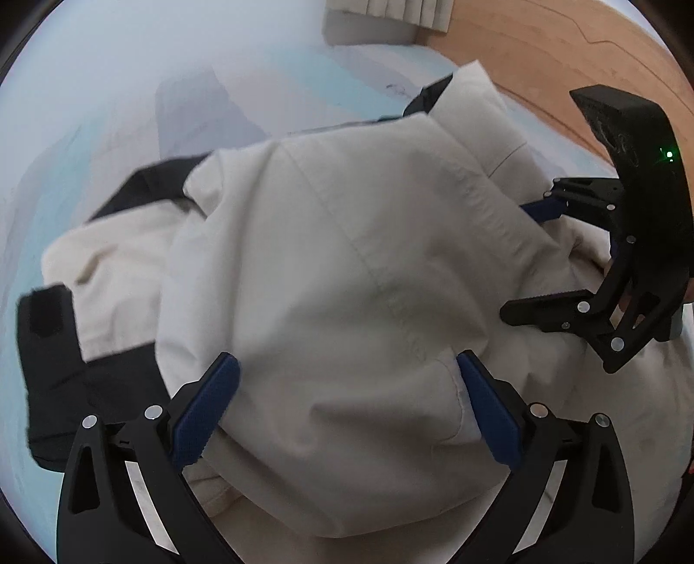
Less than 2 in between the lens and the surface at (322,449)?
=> No
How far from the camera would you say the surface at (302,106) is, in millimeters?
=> Approximately 352 mm
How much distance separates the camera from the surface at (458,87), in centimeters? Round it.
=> Approximately 20 cm
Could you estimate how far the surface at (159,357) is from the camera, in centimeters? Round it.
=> Approximately 10 cm
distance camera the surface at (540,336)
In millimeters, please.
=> Approximately 126 mm
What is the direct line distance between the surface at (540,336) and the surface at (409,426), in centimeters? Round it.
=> Approximately 10 cm
